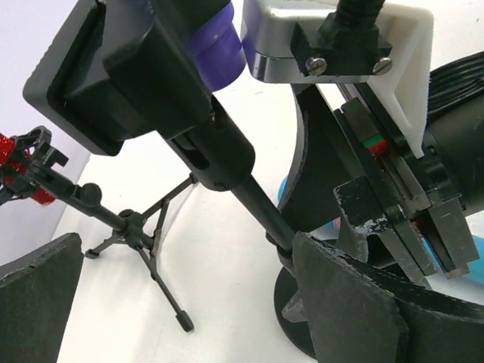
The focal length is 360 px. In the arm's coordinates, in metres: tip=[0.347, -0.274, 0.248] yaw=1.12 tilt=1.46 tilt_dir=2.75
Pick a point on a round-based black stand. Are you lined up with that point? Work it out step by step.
Round-based black stand: at (296, 329)
Spot straight below the gripper: (312, 336)
Gap right in the image ≈ -0.012 m
Gap up in the image ≈ 0.006 m
Image right, in the arm's axes = (cos(yaw), sin(yaw)) = (cos(1.12), sin(1.12)) = (0.436, 0.900)
Image up, in the arm's axes = (-sin(yaw), cos(yaw)) = (-0.900, 0.436)
Move = gap right * image right + gap up * image up = -0.012 * (0.436, 0.900) + 0.006 * (-0.900, 0.436) = (-0.011, -0.008) m
Goal = tip + move = (0.347, -0.274) + (-0.011, -0.008) = (0.336, -0.282) m
Distance to move = sqrt((-0.011)^2 + (-0.008)^2) = 0.014 m
Lined up (within 0.02 m)? 0.014 < 0.02, so yes
